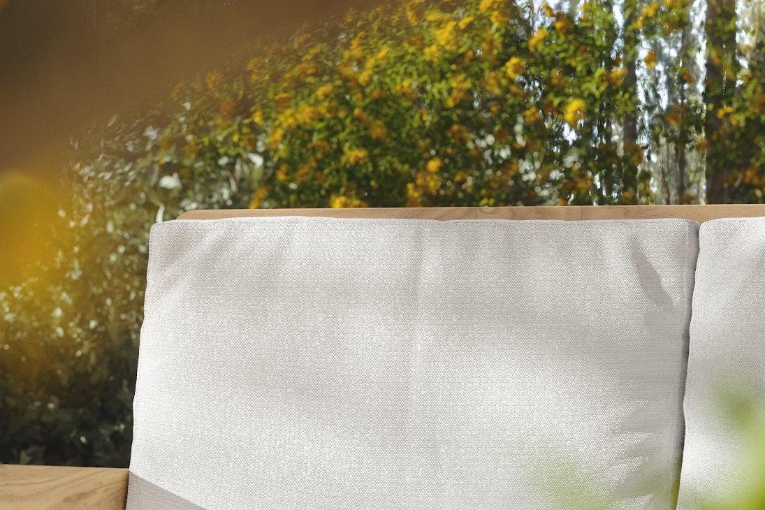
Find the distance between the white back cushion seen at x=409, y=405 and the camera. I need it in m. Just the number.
2.78

